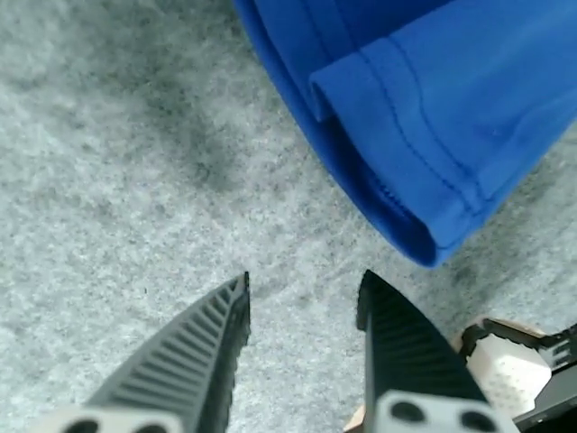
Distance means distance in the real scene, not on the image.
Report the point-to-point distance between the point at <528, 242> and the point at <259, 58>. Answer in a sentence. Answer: The segment joining the point at <528, 242> and the point at <259, 58> has a length of 155 millimeters.
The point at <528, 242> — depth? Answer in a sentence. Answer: In this image, the depth of the point at <528, 242> is roughly 190 millimeters.
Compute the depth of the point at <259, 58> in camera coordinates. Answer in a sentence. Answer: From the viewpoint of this photo, the point at <259, 58> is 108 millimeters away.
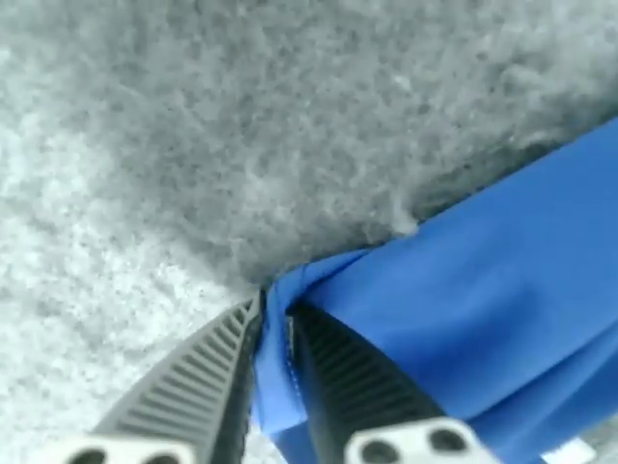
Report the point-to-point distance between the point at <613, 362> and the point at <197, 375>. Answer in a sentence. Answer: The segment joining the point at <613, 362> and the point at <197, 375> has a length of 124 millimeters.
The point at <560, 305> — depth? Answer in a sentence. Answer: In this image, the depth of the point at <560, 305> is roughly 123 millimeters.
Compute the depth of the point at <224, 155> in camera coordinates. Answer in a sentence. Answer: From the viewpoint of this photo, the point at <224, 155> is 104 millimeters away.
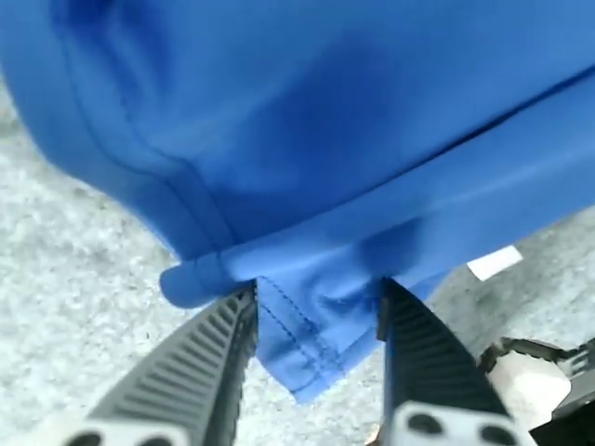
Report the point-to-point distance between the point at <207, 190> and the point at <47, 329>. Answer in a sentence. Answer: The segment joining the point at <207, 190> and the point at <47, 329> has a length of 66 millimeters.
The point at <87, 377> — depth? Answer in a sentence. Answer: In this image, the depth of the point at <87, 377> is roughly 146 millimeters.
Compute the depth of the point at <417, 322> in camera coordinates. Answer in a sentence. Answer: From the viewpoint of this photo, the point at <417, 322> is 105 millimeters away.
